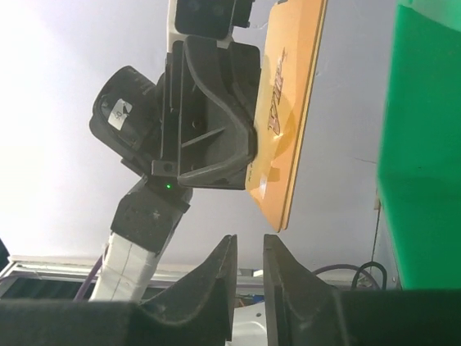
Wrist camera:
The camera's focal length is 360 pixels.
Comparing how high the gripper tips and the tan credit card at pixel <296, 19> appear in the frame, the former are lower.
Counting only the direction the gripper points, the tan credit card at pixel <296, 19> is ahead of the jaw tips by 2 inches.
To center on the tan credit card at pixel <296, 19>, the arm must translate right.
